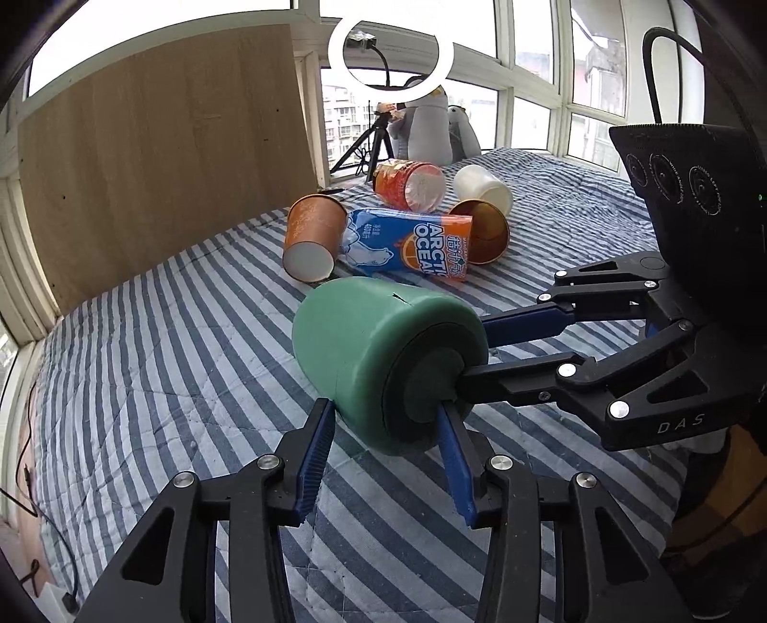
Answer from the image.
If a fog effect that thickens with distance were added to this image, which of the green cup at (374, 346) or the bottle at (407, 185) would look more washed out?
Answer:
the bottle
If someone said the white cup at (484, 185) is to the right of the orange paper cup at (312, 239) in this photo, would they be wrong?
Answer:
no
